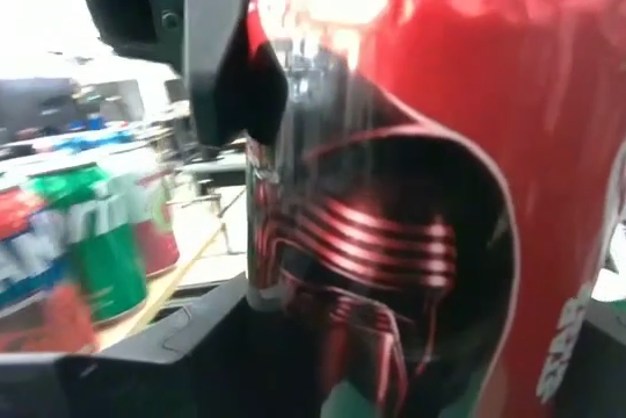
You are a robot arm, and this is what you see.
How far ahead, along the approach direction, is the green can at column 70, row 181 from the gripper fingers?
Options: 113.8 cm | 14.1 cm | 56.7 cm | 28.2 cm
14.1 cm

left or right of the jaws: the green can at column 70, row 181
Options: right | left
left

